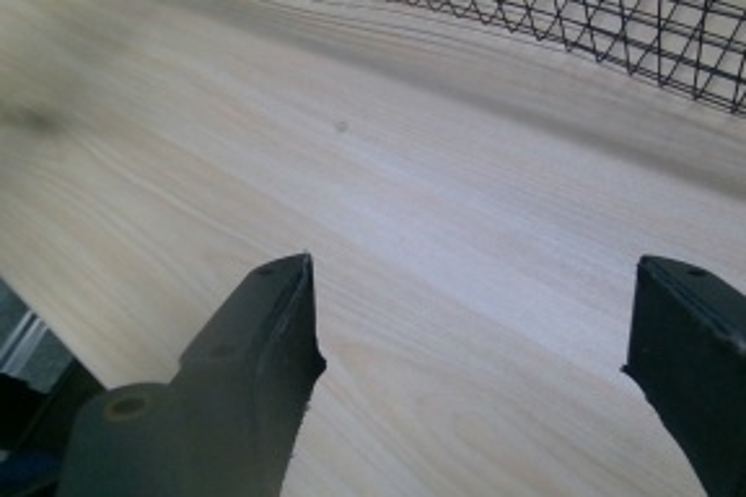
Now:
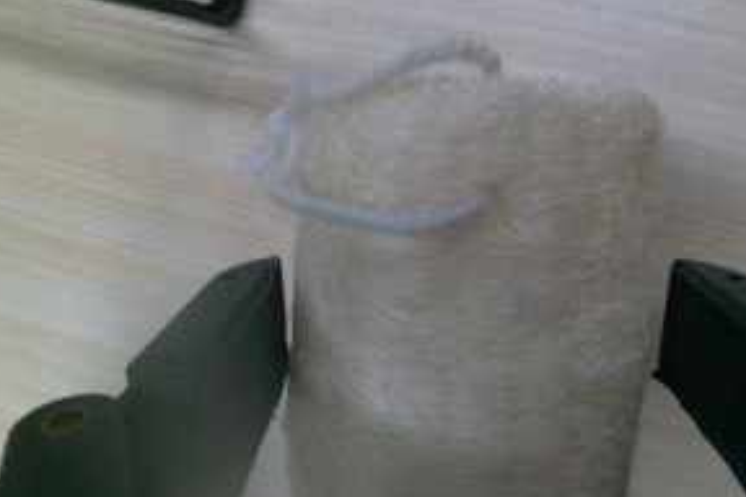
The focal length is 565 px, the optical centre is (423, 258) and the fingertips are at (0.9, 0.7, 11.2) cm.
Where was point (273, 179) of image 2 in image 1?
out of view
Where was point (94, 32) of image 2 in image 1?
out of view
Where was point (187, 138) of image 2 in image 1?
out of view
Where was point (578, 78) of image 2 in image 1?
out of view
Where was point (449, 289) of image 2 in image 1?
out of view
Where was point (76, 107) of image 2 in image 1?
[712, 212]
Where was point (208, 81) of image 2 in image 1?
out of view
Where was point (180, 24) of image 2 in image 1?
out of view
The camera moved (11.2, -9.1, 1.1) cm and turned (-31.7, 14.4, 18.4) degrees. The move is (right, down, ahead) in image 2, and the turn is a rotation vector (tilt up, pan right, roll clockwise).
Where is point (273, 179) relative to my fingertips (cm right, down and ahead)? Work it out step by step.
Same point in image 1: out of view, so can't triangulate
Depth by eye ≈ 13.1 cm
Right of the camera = (x - centre x) · depth / focal length = (273 - 423) · 13.1 / 565 = -3.5 cm
Down from the camera = (y - centre y) · depth / focal length = (179 - 258) · 13.1 / 565 = -1.8 cm
From the fingertips = (right, down, depth) - fingertips = (-3.5, -1.8, 13.1) - (0.9, 0.7, 11.2) = (-4.4, -2.5, 1.9) cm
Between the fingers? no
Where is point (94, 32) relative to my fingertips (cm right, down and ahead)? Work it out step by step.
Same point in image 1: out of view, so can't triangulate
Depth by eye ≈ 13.5 cm
Right of the camera ≈ -8.0 cm
Down from the camera ≈ -5.5 cm
From the fingertips = (right, down, depth) - fingertips = (-8.0, -5.5, 13.5) - (0.9, 0.7, 11.2) = (-8.9, -6.2, 2.3) cm
Between the fingers? no
